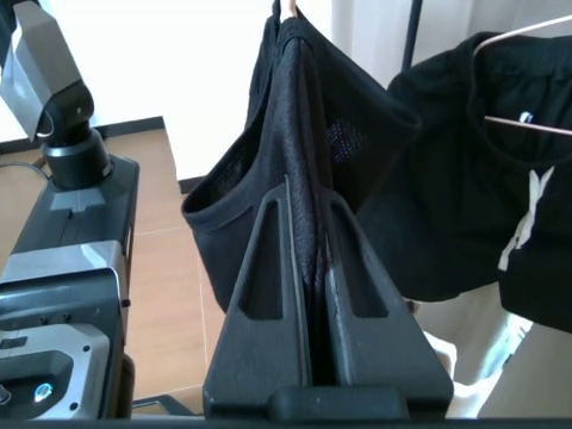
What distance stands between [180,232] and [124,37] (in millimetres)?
1221

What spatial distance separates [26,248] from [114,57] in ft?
6.670

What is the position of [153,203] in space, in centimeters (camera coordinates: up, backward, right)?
(5.8, -192.4, -67.9)

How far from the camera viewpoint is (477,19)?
0.804 meters

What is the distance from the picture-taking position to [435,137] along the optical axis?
1.821 ft

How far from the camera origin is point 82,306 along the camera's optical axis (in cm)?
44.5

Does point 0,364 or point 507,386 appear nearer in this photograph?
point 0,364

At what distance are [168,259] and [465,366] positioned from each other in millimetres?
1167

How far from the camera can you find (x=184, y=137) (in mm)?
1854

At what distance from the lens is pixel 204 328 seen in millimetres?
1358

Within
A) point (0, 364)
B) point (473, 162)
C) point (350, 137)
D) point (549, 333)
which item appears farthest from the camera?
point (549, 333)

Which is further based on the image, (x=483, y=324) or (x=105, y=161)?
(x=483, y=324)

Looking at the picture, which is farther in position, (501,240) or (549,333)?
(549,333)

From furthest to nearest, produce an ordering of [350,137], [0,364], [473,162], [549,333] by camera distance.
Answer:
[549,333], [473,162], [0,364], [350,137]

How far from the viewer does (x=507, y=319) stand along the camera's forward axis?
93.6 cm

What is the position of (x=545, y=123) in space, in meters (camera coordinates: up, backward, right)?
(0.119, -0.506, 0.336)

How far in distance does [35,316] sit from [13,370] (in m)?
0.072

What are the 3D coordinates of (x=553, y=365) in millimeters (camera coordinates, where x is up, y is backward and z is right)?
(-318, -820, 563)

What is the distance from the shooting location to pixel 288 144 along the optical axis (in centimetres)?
11.7

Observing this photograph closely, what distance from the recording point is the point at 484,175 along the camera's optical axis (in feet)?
1.714

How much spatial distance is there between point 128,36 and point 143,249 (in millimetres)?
1268

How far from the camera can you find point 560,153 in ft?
1.653

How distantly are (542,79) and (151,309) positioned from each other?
136.2 cm
